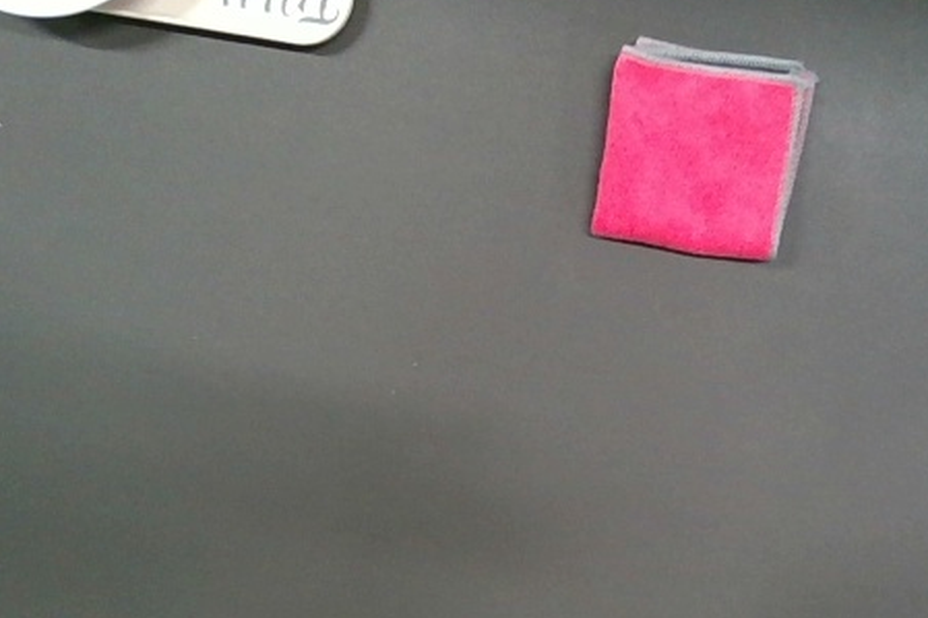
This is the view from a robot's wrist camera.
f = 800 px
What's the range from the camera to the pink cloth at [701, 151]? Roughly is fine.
Approximately 0.50 meters.
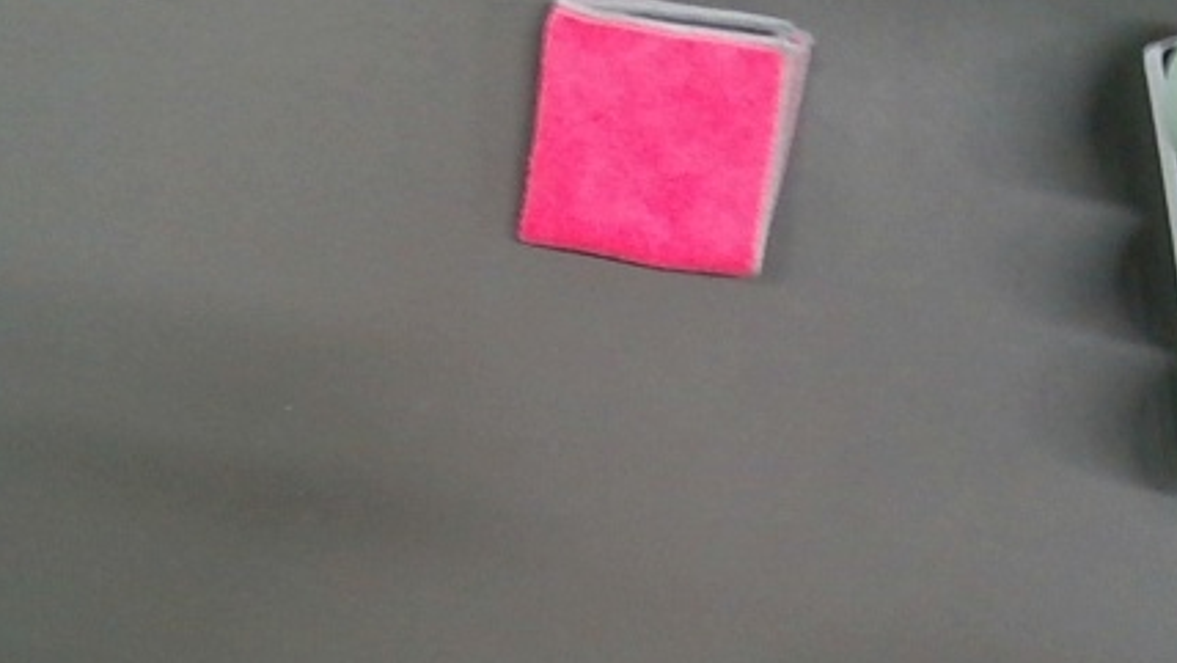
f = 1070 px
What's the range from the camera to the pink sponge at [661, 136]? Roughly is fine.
Approximately 0.51 meters.
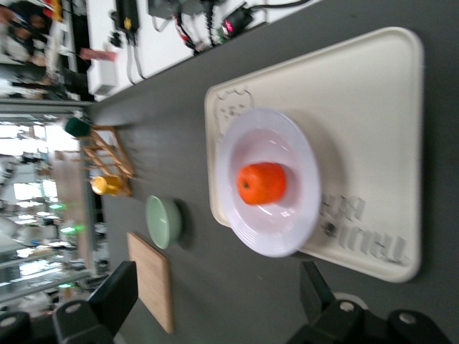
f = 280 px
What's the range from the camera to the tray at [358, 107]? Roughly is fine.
Approximately 0.32 meters.
